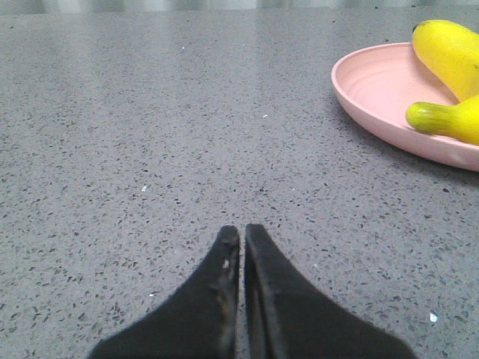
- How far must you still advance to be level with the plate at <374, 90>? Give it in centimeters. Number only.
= 22.9
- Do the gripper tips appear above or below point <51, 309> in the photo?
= above
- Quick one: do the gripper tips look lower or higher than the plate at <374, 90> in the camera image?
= lower
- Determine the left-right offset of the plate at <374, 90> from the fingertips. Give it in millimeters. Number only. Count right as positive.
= +122
